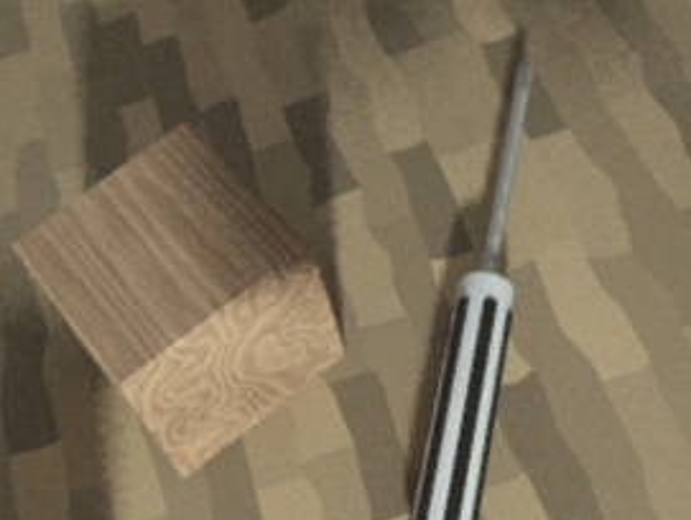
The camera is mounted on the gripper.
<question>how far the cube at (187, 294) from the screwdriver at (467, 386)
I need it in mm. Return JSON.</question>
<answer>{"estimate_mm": 70}</answer>
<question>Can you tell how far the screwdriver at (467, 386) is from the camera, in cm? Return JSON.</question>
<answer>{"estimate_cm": 25.8}</answer>
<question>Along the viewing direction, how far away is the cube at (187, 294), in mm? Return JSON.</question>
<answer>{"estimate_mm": 237}</answer>
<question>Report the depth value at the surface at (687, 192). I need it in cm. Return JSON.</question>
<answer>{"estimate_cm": 29.5}</answer>
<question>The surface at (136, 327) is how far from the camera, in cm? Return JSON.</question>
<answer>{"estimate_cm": 23.4}</answer>
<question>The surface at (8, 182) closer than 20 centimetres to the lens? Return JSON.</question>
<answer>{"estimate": false}</answer>
